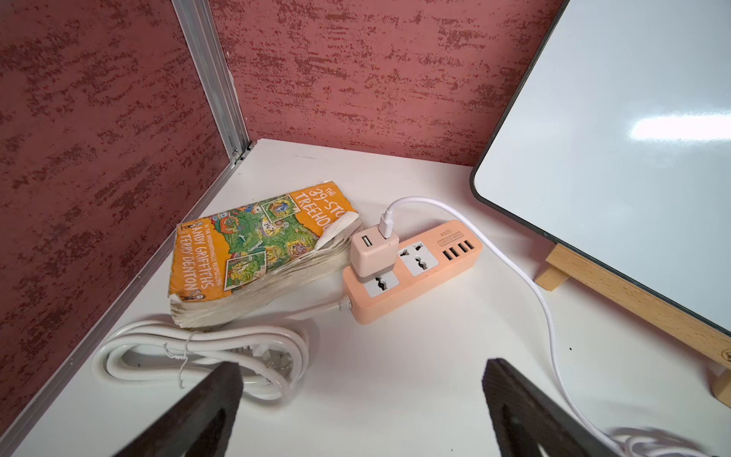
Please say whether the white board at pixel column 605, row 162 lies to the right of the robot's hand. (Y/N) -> Y
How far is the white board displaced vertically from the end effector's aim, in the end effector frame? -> 0.030 meters up.
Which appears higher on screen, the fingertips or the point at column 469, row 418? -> In the image, the fingertips appear higher than the point at column 469, row 418.
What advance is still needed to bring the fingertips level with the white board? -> Around 0.176 meters to go.
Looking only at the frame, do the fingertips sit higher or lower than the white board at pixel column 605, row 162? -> The fingertips are lower in the frame.
